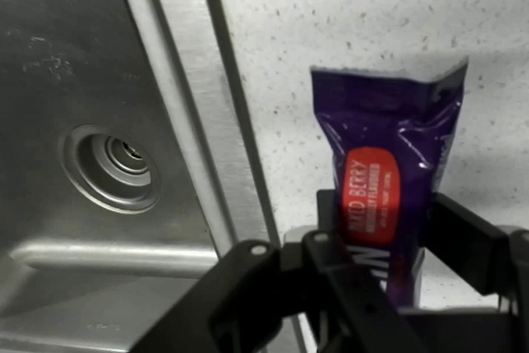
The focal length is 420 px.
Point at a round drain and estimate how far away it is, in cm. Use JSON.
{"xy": [106, 161], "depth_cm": 49.4}
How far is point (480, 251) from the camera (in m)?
0.131
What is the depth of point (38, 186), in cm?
49.0
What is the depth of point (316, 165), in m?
0.243
